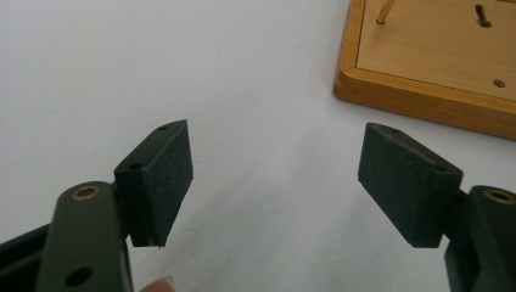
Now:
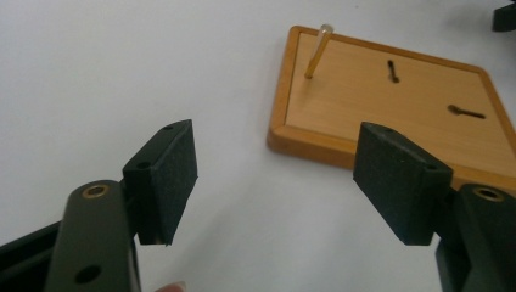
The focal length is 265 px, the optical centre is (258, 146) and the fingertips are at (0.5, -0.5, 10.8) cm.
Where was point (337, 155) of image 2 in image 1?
[416, 100]
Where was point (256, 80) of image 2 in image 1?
[319, 33]
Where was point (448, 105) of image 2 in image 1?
out of view
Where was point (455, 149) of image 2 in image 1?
out of view
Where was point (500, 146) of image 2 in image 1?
out of view
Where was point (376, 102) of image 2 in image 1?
[462, 47]
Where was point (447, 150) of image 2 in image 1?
out of view
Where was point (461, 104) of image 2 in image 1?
out of view
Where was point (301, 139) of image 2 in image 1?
[374, 82]
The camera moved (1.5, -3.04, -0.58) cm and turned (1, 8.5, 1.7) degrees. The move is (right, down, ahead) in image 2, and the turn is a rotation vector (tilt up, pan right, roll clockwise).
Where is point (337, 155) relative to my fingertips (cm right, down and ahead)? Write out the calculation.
In image 1: (416, 100)
Lens distortion: small
With the camera's turn undone = (416, 100) rotated by (-1, -8.5, -1.7) degrees = (365, 104)
Shift in y = 104 - 155 = -51 px
Pixels from centre = 104 - 146 = -42 px
Depth = (focal length * move down - pixels from centre * move ahead) / shift = (265 * (-3.04) - (-42) * (-0.58)) / (-51) = (-805.6 - 24.36) / (-51) = -829.96 / (-51) = 16.3 cm
Right of the camera = (x - centre x) * depth / focal length = (337 - 258) * 16.3 / 265 = 4.9 cm
Down from the camera = (y - centre y) * depth / focal length = (155 - 146) * 16.3 / 265 = 0.6 cm
Offset = (right, down, depth) - fingertips = (4.9, 0.6, 16.3) - (0.5, -0.5, 10.8) = (4.4, 1.1, 5.5) cm
Would closing now pinch that exact spot? no
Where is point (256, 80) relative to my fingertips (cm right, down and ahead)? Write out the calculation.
In image 1: (319, 33)
Lens distortion: small
With the camera's turn undone = (319, 33) rotated by (-1, -8.5, -1.7) degrees = (275, 40)
Shift in y = 40 - 80 = -40 px
Pixels from centre = 40 - 146 = -106 px
Depth = (focal length * move down - pixels from centre * move ahead) / shift = (265 * (-3.04) - (-106) * (-0.58)) / (-40) = (-805.6 - 61.48) / (-40) = -867.08 / (-40) = 21.7 cm
Right of the camera = (x - centre x) * depth / focal length = (256 - 258) * 21.7 / 265 = -0.2 cm
Down from the camera = (y - centre y) * depth / focal length = (80 - 146) * 21.7 / 265 = -5.4 cm
Offset = (right, down, depth) - fingertips = (-0.2, -5.4, 21.7) - (0.5, -0.5, 10.8) = (-0.7, -4.9, 10.9) cm
Would closing now pinch that exact spot? no
